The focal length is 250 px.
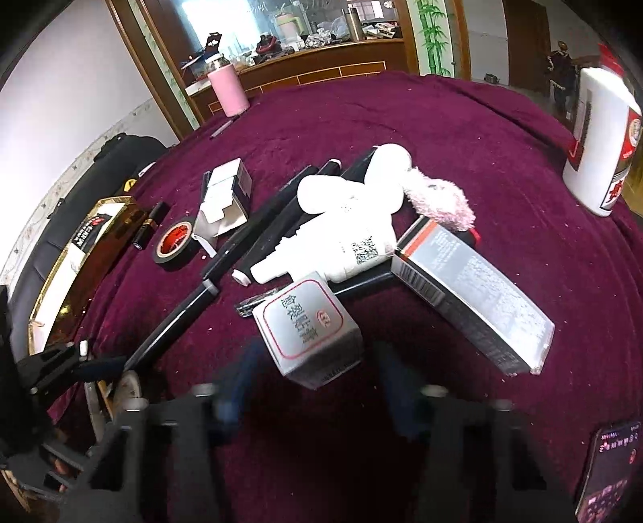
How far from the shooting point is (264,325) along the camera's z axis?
0.100 m

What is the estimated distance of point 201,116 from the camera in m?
1.165

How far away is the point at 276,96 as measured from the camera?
0.494 meters

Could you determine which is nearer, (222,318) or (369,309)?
(369,309)

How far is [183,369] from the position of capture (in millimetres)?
151

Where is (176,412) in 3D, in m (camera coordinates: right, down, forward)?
(-0.047, 0.045, 0.063)

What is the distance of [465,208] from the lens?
128 millimetres

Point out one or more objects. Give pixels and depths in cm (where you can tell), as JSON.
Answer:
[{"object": "long grey carton", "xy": [470, 298], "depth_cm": 9.5}, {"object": "gold box", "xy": [80, 258]}, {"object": "phone", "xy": [611, 463]}, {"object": "small grey box", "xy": [306, 322], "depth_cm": 9.6}, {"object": "white liquor bottle", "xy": [599, 145]}]

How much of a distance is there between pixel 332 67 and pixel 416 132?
0.932m

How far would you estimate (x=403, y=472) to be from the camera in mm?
88

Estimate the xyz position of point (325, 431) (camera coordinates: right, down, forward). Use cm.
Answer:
(0.4, 8.0, 11.0)

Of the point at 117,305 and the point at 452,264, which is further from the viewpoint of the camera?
the point at 117,305

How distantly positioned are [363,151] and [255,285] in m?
0.188

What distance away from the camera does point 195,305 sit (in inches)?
6.69

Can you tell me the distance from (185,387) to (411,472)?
0.497 ft

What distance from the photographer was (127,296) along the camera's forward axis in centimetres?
21.8

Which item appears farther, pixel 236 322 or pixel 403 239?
pixel 236 322

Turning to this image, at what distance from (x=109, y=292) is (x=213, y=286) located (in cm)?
19.3
